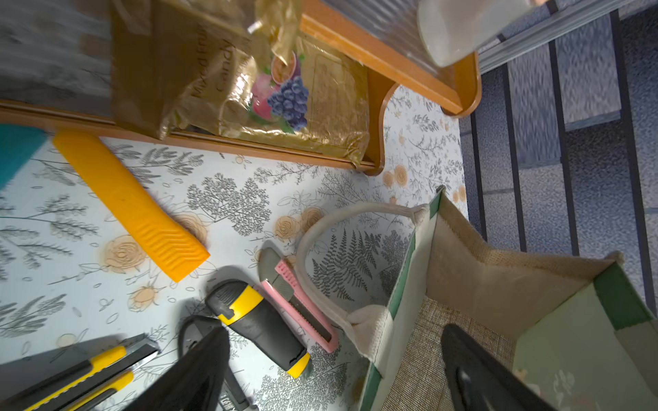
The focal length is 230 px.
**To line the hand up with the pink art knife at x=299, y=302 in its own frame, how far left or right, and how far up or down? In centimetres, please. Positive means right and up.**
[-4.0, -13.7]

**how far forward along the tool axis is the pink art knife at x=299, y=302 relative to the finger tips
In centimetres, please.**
13.7

